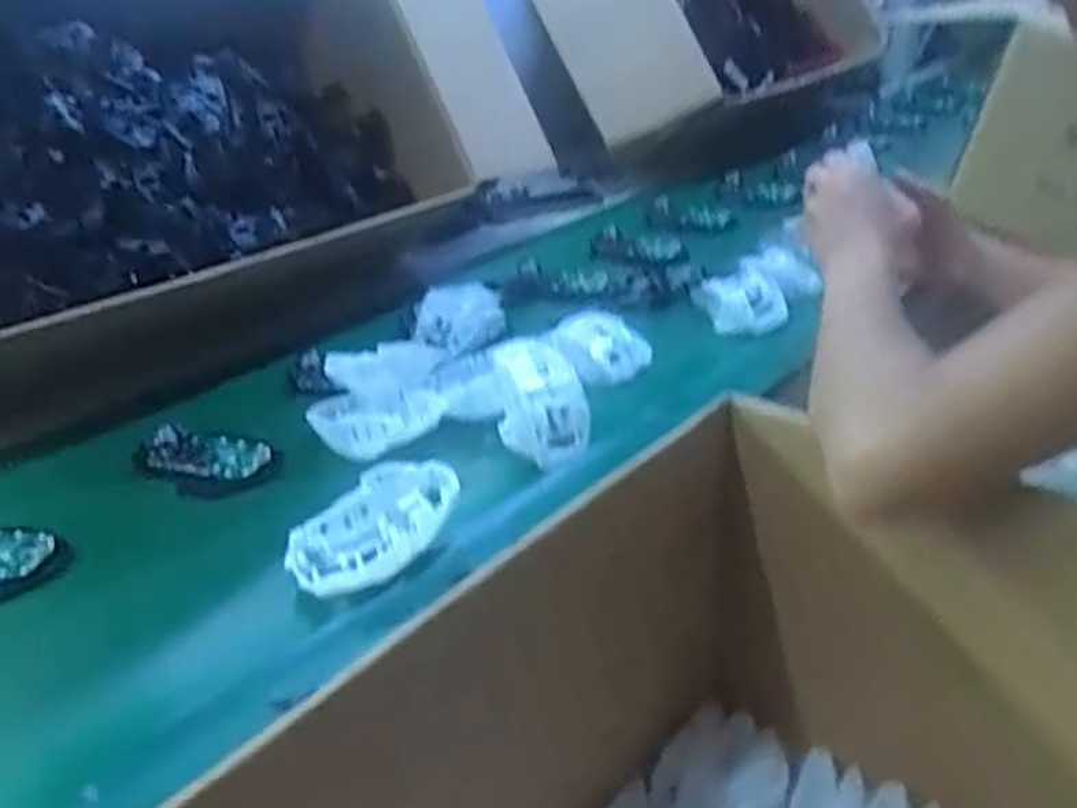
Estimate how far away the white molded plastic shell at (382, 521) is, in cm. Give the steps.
Edges: (299, 589), (453, 468)
Real size ≈ 12.4 cm
Apparent size = √((453 - 299)² + (589 - 468)²) = 196 px
Focal length ≈ 900 px
Distance = focal length × real size / apparent size = 900 × 12.4 / 196 = 56.9 cm
